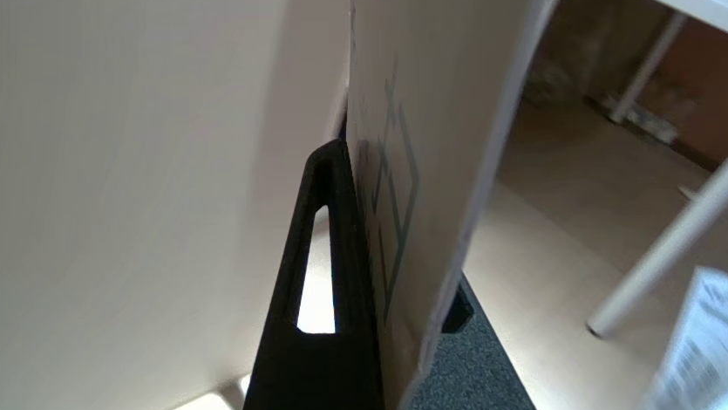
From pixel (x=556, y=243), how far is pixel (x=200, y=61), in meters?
1.272m
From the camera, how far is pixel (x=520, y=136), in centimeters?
190.5cm
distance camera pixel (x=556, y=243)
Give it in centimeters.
156.8cm
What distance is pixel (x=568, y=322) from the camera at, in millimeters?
1375mm
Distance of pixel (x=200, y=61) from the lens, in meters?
0.503m
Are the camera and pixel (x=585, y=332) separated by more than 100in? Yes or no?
no
